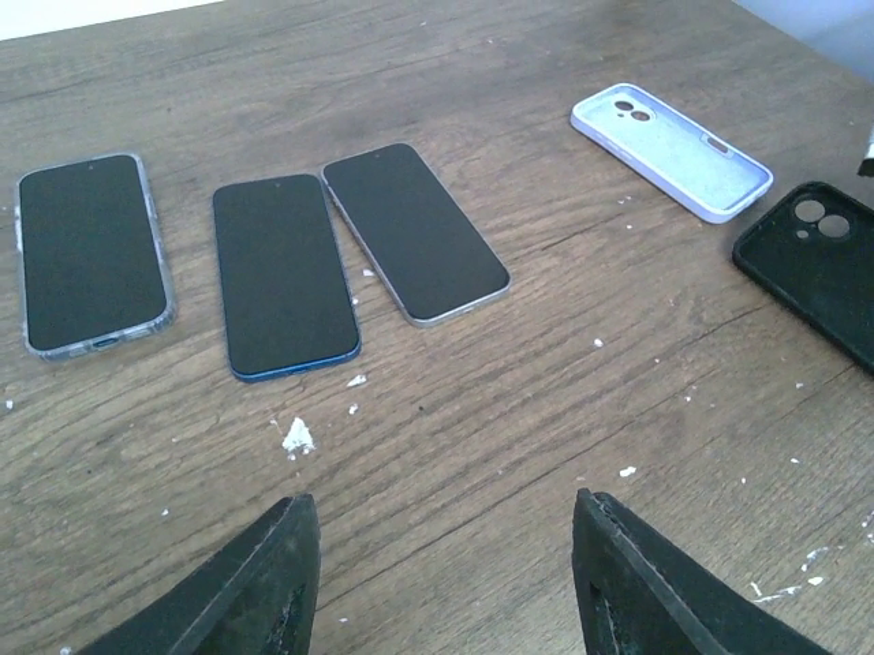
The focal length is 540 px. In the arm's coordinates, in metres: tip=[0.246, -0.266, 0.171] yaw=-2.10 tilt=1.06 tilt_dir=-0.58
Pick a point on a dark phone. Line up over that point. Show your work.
Dark phone: at (426, 251)
Where the gripper would land: (411, 635)
Offset right in the picture ≈ 0.003 m
Offset up in the picture ≈ 0.209 m
Picture right, in the arm's axes = (cos(yaw), sin(yaw)) = (cos(-2.10), sin(-2.10)) = (-0.505, -0.863)
Picture up, in the arm's axes = (-sin(yaw), cos(yaw)) = (0.863, -0.505)
Move = offset right × picture right + offset up × picture up = 0.003 × (-0.505, -0.863) + 0.209 × (0.863, -0.505) = (0.179, -0.108) m
Target = tip + move = (0.246, -0.266) + (0.179, -0.108) = (0.425, -0.374) m
Distance to move = √(0.179² + (-0.108)²) = 0.209 m
Lined up before the move (within 0.02 m)? 0.209 ≥ 0.02, so no
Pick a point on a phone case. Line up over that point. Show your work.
Phone case: at (705, 173)
Where the gripper would land: (411, 635)
Offset right in the picture ≈ 0.214 m
Offset up in the picture ≈ 0.306 m
Picture right, in the arm's axes = (cos(yaw), sin(yaw)) = (cos(-2.10), sin(-2.10)) = (-0.505, -0.863)
Picture up, in the arm's axes = (-sin(yaw), cos(yaw)) = (0.863, -0.505)
Move = offset right × picture right + offset up × picture up = 0.214 × (-0.505, -0.863) + 0.306 × (0.863, -0.505) = (0.156, -0.339) m
Target = tip + move = (0.246, -0.266) + (0.156, -0.339) = (0.402, -0.605) m
Distance to move = √(0.156² + (-0.339)²) = 0.373 m
Lined up before the move (within 0.02 m)? 0.373 ≥ 0.02, so no
